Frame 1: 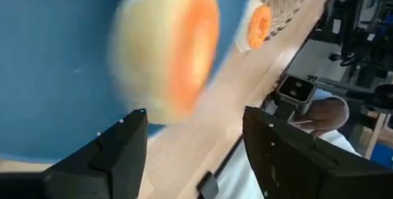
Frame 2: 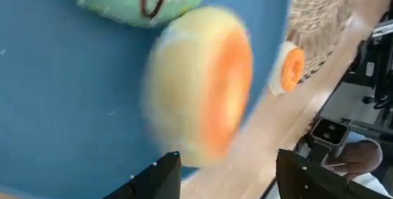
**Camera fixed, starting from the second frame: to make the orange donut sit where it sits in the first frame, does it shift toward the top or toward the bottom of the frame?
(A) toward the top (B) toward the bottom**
(A)

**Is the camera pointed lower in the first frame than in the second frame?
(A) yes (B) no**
(A)

